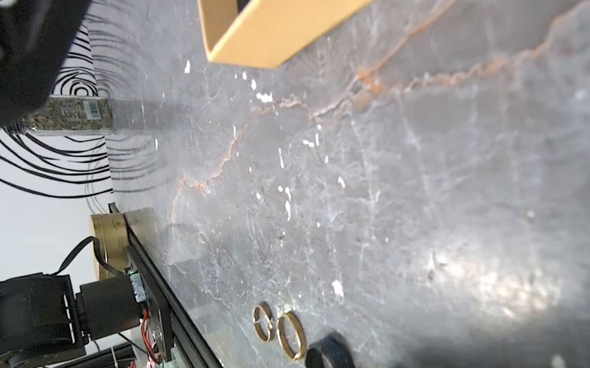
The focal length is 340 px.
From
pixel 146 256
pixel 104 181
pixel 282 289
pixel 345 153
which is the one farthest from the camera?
pixel 104 181

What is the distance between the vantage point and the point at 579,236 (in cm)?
5.2

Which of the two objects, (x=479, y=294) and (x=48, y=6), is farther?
(x=48, y=6)

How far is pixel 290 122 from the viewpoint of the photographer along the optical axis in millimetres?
133

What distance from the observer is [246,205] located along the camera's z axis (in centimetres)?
17.8

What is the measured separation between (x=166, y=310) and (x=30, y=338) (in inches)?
5.00

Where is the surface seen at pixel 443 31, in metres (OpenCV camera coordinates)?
(0.033, -0.031, 0.074)

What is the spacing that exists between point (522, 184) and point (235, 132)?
0.139 meters

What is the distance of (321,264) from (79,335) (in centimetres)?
39.0

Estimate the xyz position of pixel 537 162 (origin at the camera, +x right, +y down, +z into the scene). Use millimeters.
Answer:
(46, -4, 58)

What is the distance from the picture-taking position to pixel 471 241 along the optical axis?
0.071 meters

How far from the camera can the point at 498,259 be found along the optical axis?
65 mm

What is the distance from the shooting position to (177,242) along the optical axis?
31.1cm

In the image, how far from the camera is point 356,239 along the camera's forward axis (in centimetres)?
10.6

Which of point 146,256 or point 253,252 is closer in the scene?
point 253,252

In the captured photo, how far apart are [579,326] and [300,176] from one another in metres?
0.096

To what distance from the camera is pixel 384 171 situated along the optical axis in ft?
0.304

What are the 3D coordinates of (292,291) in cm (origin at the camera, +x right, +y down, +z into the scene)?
(0.0, 4.4, 14.6)

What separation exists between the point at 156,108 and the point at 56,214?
49.3 centimetres

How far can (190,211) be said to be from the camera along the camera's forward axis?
26.4 cm

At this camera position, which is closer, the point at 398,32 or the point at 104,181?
the point at 398,32

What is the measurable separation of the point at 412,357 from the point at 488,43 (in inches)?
3.01

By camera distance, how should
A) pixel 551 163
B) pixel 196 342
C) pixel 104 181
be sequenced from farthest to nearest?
pixel 104 181, pixel 196 342, pixel 551 163
